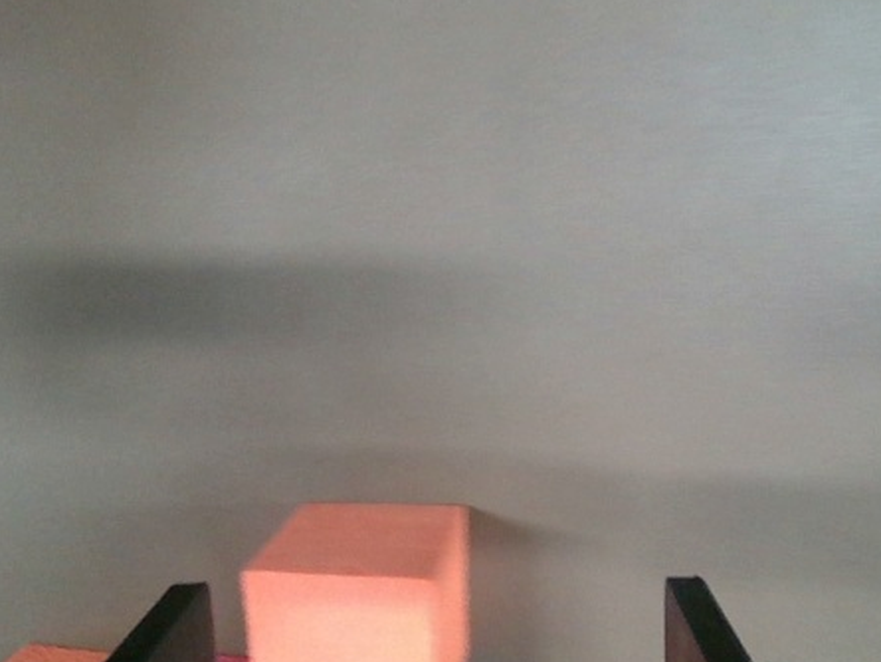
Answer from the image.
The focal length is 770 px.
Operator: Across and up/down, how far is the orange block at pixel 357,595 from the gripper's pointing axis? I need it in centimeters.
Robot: The alignment correction needed for the orange block at pixel 357,595 in gripper coordinates is 2.8 cm to the left and 3.0 cm down.
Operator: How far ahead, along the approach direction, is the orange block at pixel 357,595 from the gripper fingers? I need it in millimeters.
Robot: Measured along the approach axis, the fingertips are short of the orange block at pixel 357,595 by 57 mm.
